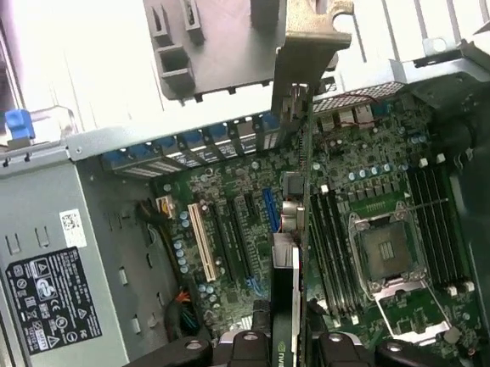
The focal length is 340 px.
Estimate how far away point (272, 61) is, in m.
0.385
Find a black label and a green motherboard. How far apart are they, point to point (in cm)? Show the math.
Black label: at (55, 313), depth ≈ 22.3 cm
Green motherboard: at (376, 169), depth ≈ 37.5 cm
Gap in the image plane ≈ 28.8 cm
Depth gap = 37.5 − 22.3 = 15.2 cm
Straight-line distance = √(gap in the image plane² + depth gap²) = √(28.8² + 15.2²) = 32.6 cm
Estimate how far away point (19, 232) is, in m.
0.221
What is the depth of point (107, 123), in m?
0.383
